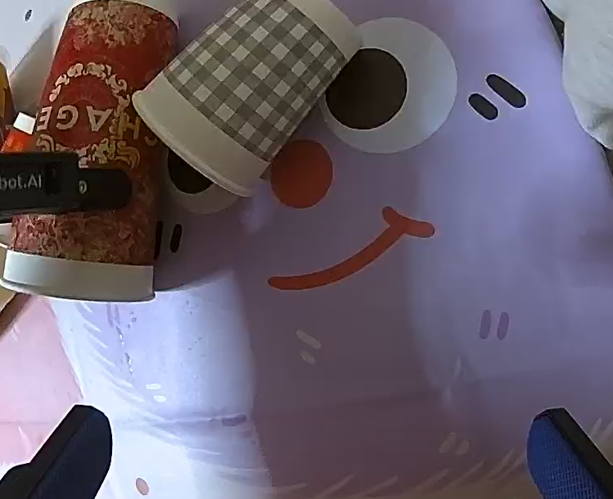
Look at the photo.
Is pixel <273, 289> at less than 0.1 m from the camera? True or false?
False

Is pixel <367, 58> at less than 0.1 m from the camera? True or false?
False

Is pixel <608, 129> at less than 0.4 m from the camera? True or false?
True

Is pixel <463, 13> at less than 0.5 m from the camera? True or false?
True

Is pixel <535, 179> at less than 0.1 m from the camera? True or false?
False

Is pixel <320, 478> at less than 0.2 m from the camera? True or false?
False

